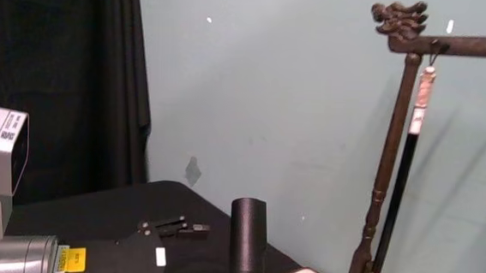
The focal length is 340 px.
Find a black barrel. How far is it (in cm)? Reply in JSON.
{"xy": [249, 216], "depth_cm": 17.4}
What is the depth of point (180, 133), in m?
0.760
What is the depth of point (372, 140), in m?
0.420
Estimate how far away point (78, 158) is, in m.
0.853
